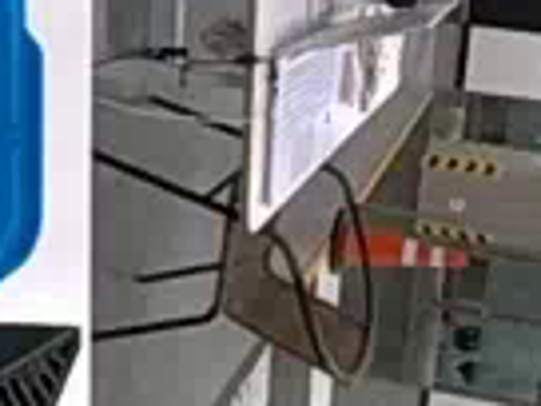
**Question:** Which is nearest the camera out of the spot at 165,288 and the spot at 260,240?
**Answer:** the spot at 260,240

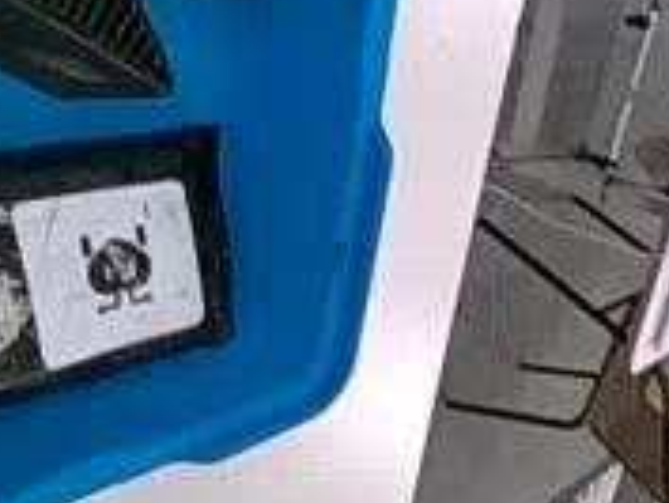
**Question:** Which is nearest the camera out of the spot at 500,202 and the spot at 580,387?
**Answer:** the spot at 500,202

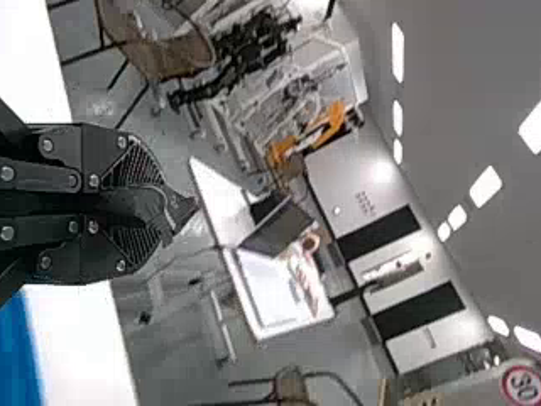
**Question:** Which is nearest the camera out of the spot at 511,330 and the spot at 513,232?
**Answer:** the spot at 513,232

